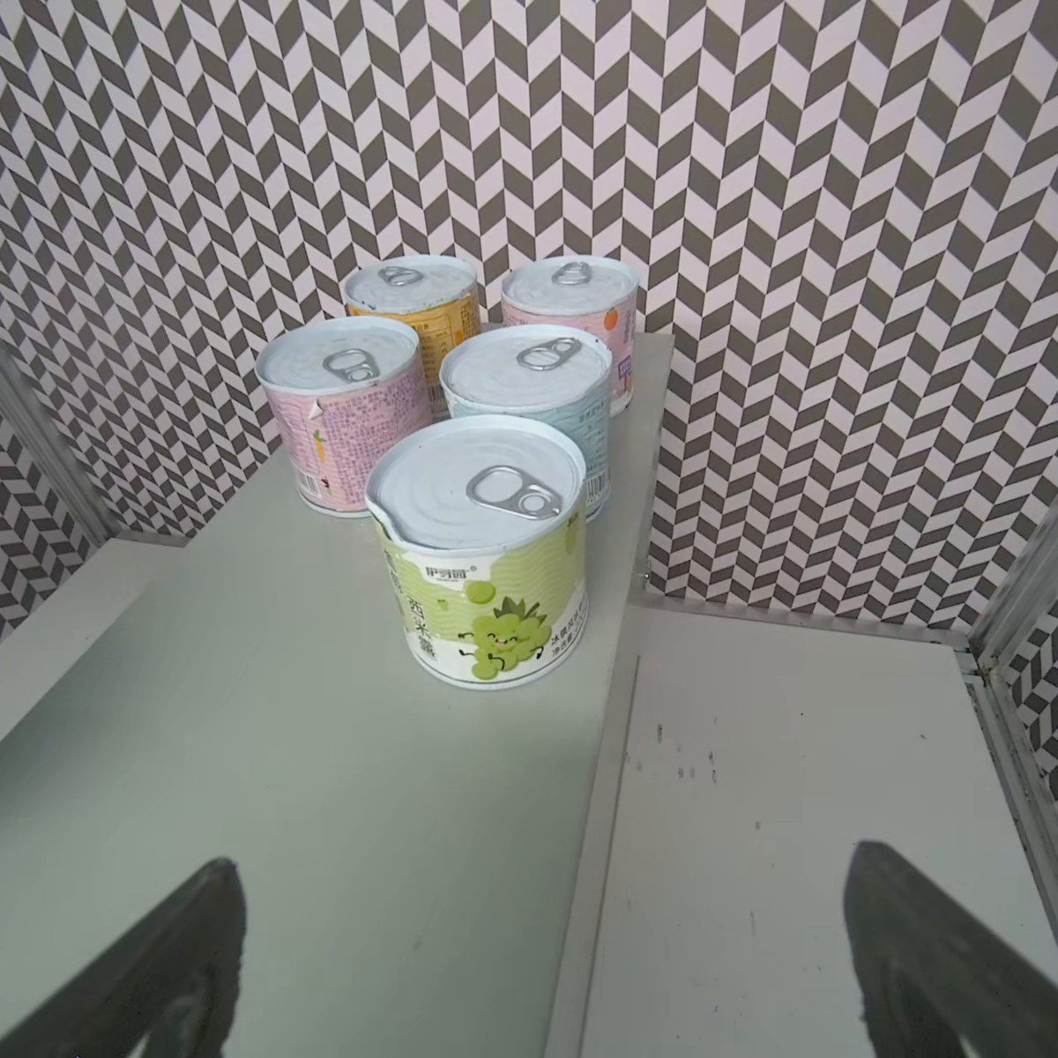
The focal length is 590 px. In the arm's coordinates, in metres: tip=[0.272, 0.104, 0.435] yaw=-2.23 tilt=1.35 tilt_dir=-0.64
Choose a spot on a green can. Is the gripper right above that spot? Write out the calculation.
Green can: pixel (480, 567)
Going straight down, the gripper lands at: (526, 1029)
Error right in the picture ≈ -0.007 m
Error up in the picture ≈ 0.094 m
Picture right, in the arm's axes = (cos(yaw), sin(yaw)) = (cos(-2.23), sin(-2.23)) = (-0.612, -0.790)
Picture up, in the arm's axes = (-sin(yaw), cos(yaw)) = (0.790, -0.612)
Move = error right × picture right + error up × picture up = -0.007 × (-0.612, -0.790) + 0.094 × (0.790, -0.612) = (0.079, -0.052) m
New position = tip + move = (0.272, 0.104) + (0.079, -0.052) = (0.351, 0.052) m
Distance to move = √(0.079² + (-0.052)²) = 0.095 m
Lined up (within 0.02 m)? 0.095 ≥ 0.02, so no
